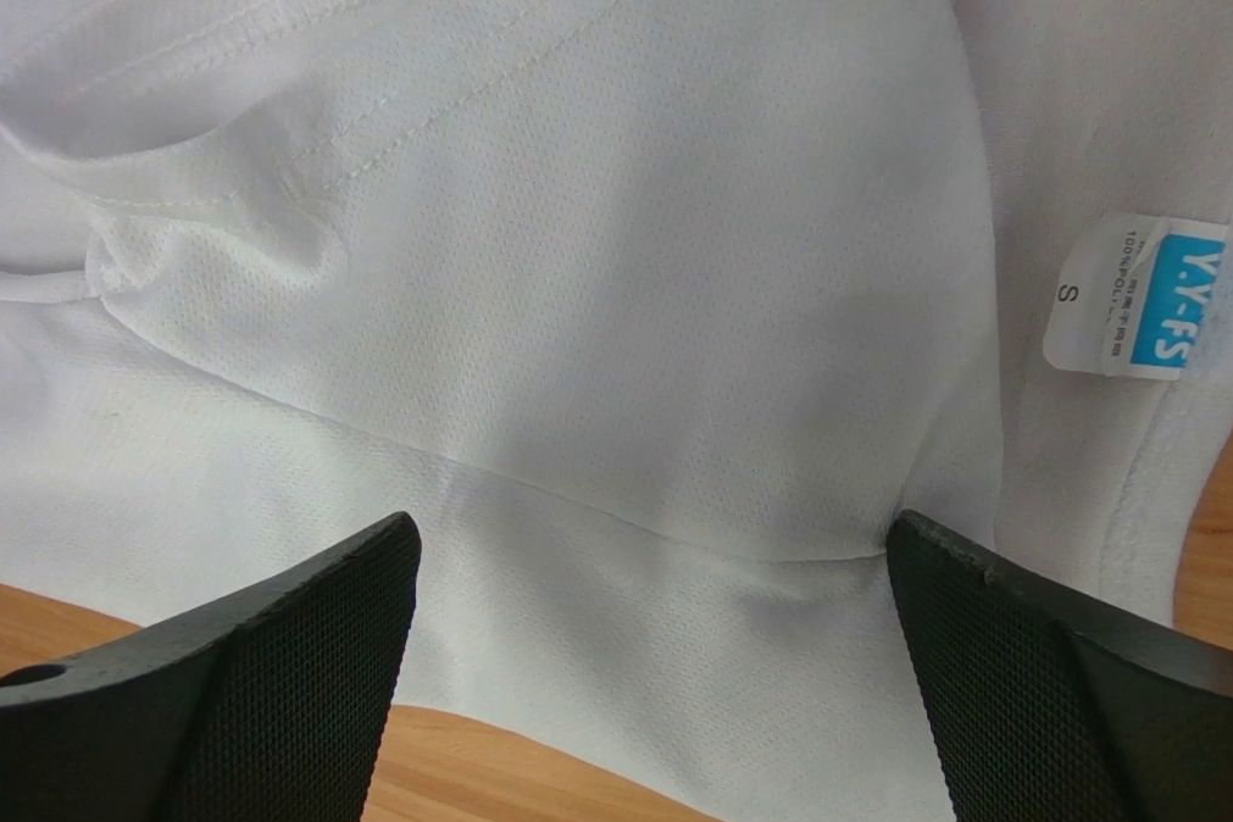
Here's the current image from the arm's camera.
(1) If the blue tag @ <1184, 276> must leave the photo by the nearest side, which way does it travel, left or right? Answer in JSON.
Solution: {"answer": "right"}
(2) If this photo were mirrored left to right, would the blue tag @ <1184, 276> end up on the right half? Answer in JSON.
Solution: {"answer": "no"}
